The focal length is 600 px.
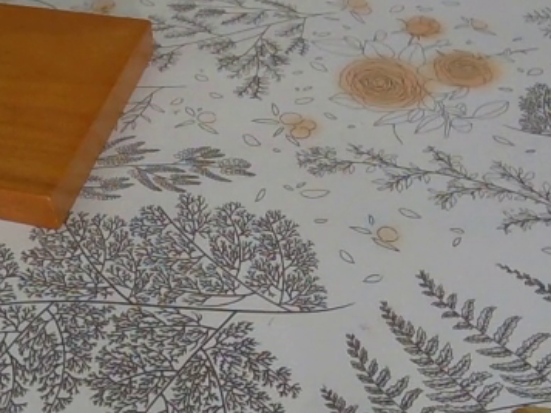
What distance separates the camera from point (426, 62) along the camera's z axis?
30.5 cm

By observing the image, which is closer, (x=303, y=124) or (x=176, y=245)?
(x=176, y=245)

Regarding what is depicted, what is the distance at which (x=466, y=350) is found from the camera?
19.9cm

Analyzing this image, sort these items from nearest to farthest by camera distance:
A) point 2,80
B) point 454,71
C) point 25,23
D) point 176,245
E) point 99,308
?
point 99,308
point 176,245
point 2,80
point 25,23
point 454,71

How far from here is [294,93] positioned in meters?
0.282

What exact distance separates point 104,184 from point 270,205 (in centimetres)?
6.7

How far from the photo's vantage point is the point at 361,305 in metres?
0.207

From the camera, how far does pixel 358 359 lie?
0.633 feet

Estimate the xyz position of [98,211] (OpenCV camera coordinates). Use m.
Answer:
(-0.068, 0.002, 0.224)

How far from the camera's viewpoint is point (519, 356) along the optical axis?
19.9 cm

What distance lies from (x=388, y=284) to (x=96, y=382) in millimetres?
103

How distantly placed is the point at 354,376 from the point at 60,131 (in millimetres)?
140

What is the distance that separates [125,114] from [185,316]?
10.8 cm

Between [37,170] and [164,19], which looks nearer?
[37,170]

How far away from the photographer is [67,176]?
21.4cm

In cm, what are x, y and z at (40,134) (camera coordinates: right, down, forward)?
(-9.1, -2.8, 22.5)

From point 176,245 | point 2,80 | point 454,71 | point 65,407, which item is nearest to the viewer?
point 65,407

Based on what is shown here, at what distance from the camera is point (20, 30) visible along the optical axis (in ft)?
0.896

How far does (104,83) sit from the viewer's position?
0.248 m

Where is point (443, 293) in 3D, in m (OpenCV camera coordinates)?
(0.056, 0.030, 0.213)

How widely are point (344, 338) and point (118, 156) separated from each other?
118 millimetres

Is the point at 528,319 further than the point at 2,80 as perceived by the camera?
No

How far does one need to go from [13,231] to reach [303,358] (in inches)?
4.53
